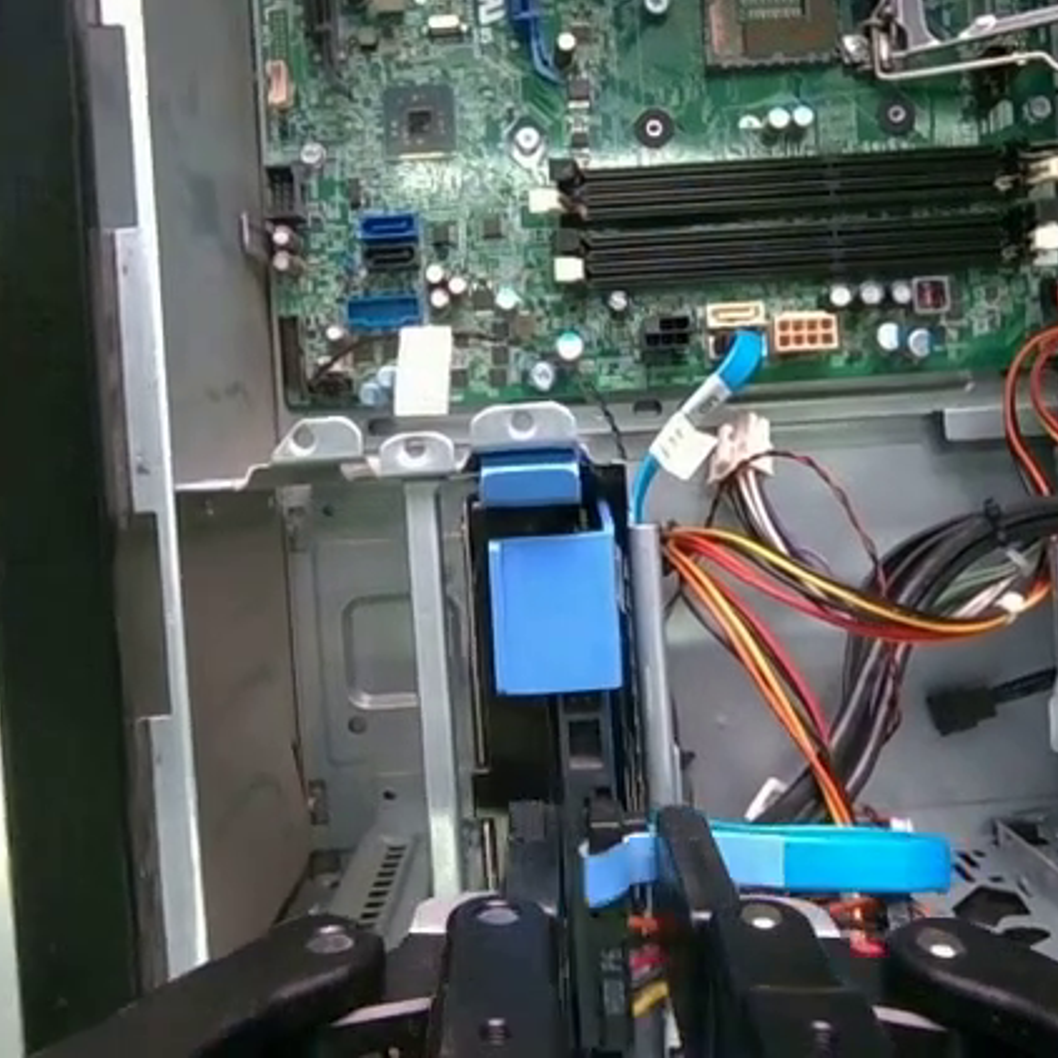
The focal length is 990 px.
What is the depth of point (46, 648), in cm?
14.8
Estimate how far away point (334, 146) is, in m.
0.303
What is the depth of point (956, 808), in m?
0.321
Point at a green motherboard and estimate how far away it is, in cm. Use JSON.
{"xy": [429, 106], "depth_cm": 30.3}
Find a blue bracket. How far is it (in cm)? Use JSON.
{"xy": [813, 858], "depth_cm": 15.9}
